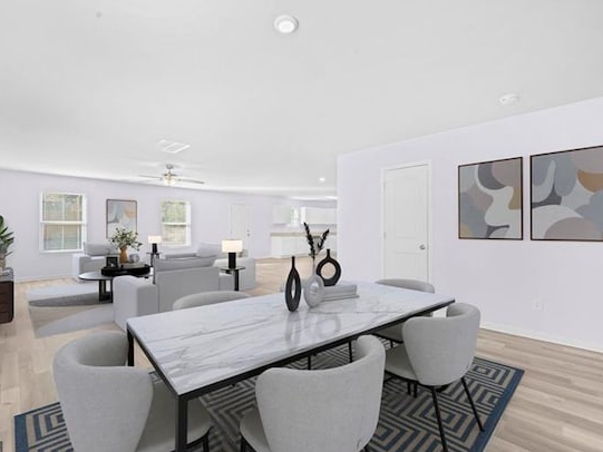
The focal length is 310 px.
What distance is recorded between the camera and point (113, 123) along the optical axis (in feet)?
11.6

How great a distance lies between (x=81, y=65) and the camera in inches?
89.1

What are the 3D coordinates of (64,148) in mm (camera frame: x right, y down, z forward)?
(-3638, -1185, 4610)

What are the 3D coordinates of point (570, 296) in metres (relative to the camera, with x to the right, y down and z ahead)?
(2.71, 0.72, 3.24)

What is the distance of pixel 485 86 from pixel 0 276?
224 inches

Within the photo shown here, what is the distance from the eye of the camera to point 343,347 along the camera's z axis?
123 inches

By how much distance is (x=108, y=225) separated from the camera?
25.4ft

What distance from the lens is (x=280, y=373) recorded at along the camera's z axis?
3.26 ft

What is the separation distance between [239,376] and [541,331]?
12.1 ft

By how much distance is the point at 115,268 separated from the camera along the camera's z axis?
4584 mm

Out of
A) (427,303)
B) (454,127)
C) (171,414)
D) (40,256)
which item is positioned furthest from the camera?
(40,256)

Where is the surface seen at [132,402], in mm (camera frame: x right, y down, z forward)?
(-575, 598, 1024)

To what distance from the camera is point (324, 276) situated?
2305 millimetres

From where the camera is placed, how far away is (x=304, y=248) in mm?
12150

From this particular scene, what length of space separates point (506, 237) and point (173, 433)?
12.4 ft

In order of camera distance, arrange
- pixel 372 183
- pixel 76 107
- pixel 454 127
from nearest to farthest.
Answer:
1. pixel 76 107
2. pixel 454 127
3. pixel 372 183

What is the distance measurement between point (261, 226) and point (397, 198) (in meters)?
7.32

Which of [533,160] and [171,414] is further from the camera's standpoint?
[533,160]

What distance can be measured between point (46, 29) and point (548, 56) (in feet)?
11.2

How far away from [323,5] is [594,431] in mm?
2955

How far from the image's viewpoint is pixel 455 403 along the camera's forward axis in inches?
84.6

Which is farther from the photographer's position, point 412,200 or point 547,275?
point 412,200

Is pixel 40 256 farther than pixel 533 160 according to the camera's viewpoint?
Yes
